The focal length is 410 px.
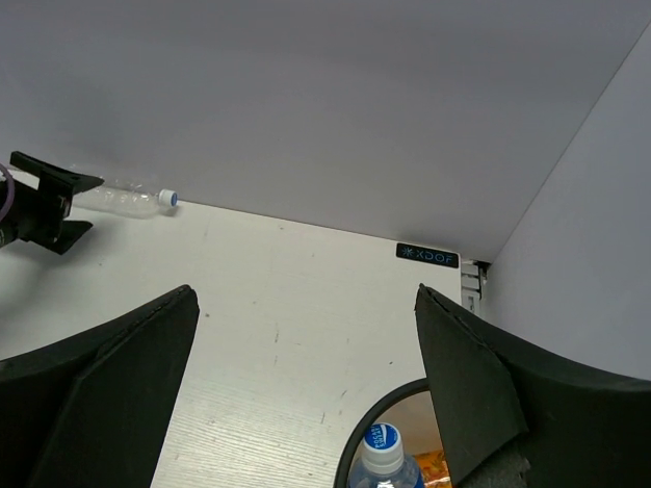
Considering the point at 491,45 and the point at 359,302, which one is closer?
the point at 491,45

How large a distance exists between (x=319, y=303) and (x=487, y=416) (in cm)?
56.4

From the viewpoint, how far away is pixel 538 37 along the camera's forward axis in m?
0.45

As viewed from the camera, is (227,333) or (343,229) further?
(343,229)

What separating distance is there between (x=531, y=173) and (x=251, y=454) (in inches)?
21.24

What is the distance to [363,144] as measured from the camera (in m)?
0.60

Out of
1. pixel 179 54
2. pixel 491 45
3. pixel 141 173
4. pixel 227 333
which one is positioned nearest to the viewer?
pixel 491 45

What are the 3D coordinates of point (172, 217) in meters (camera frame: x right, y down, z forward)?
(-0.278, -0.047, 0.735)

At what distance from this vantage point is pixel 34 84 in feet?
2.04

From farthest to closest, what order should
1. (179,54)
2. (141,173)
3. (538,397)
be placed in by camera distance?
(141,173) → (179,54) → (538,397)

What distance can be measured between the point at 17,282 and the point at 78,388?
2.315ft

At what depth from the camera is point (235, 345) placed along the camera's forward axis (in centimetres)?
58.9

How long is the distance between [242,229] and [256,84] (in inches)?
10.34

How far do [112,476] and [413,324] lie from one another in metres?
0.58

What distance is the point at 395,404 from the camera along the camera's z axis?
315mm

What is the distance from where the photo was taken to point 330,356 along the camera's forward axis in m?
0.59

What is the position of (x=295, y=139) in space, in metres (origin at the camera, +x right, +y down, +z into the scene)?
(-0.044, -0.155, 0.612)

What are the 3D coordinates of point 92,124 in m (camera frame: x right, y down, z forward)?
(-0.380, -0.195, 0.658)

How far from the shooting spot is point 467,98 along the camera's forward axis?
519 mm

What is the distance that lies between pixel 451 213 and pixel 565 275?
0.22 meters

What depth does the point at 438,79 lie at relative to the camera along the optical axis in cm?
50.8

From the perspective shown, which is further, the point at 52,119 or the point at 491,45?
the point at 52,119

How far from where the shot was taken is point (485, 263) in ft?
2.43
